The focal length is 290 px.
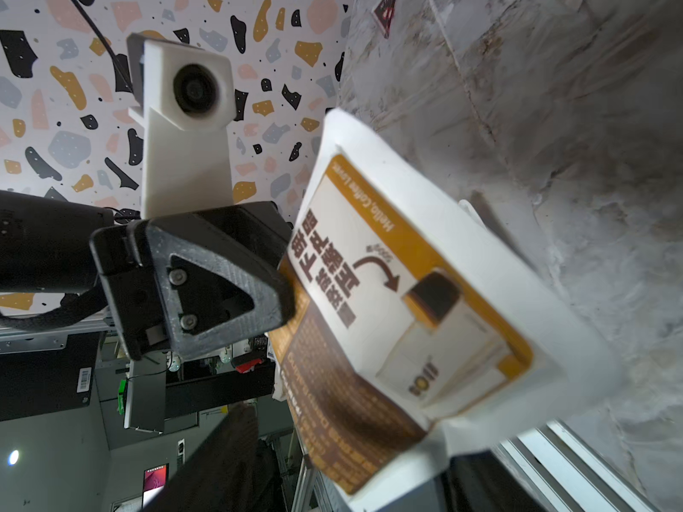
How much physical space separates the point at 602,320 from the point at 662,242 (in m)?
0.056

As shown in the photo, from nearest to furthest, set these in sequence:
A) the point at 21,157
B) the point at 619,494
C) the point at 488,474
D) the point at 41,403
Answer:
the point at 488,474
the point at 619,494
the point at 21,157
the point at 41,403

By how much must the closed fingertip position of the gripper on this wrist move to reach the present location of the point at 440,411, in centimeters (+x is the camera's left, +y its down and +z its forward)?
(-2.3, -1.5, -2.5)

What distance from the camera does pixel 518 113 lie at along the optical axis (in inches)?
9.67

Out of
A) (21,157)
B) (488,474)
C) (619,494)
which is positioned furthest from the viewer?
(21,157)

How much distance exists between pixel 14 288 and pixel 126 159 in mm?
457

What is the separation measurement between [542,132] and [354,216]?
229 millimetres

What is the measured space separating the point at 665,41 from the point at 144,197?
11.93 inches

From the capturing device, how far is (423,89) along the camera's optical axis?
34.6 cm

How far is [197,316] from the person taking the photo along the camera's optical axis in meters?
0.136

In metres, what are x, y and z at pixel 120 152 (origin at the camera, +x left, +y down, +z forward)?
(0.398, -0.174, 0.516)

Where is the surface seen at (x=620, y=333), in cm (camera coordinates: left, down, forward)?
(-18.3, 4.8, 18.7)

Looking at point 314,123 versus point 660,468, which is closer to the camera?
point 660,468

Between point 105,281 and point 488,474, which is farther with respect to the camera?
point 105,281

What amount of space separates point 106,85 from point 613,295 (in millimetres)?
697

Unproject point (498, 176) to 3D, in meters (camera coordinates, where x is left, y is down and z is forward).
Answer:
(-0.144, -0.068, 0.261)

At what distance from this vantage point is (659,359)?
6.74 inches

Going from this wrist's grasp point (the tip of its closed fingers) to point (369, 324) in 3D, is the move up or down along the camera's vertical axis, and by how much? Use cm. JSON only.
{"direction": "up", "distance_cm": 3.2}

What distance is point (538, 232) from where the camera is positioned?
0.232 m

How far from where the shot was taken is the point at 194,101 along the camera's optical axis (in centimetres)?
13.4

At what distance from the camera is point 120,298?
13.5cm

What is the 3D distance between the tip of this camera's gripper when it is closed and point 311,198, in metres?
0.069

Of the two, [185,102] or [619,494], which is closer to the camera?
[185,102]

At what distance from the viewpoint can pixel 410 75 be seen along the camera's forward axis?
36.5 centimetres

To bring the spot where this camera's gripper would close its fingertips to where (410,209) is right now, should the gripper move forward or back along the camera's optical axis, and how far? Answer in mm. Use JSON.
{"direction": "back", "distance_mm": 23}

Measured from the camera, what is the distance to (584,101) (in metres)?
0.203
